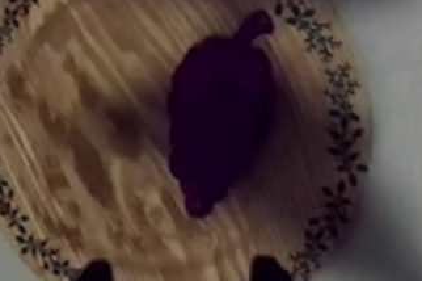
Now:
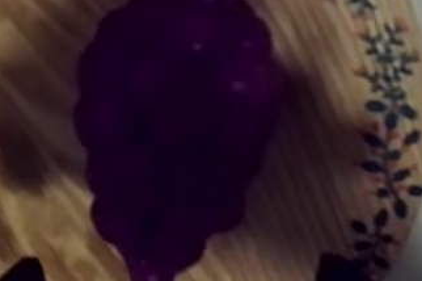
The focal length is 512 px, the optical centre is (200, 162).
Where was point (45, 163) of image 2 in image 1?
[143, 141]
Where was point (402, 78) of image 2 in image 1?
[349, 96]
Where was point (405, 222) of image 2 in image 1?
[356, 189]
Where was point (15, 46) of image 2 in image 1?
[136, 68]
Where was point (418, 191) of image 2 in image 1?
[364, 167]
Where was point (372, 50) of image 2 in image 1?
[331, 79]
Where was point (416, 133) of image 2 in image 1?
[359, 130]
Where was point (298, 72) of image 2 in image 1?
[291, 92]
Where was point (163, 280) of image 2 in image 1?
[205, 206]
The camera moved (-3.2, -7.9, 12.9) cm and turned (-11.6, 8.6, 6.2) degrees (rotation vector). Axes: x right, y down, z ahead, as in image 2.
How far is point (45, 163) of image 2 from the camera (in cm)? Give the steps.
Match in image 1: (143, 141)
Lens distortion: too large to triangulate
Estimated depth ≈ 20.7 cm
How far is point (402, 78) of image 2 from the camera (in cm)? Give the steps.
Match in image 1: (349, 96)
Lens distortion: too large to triangulate
Estimated depth ≈ 16.7 cm
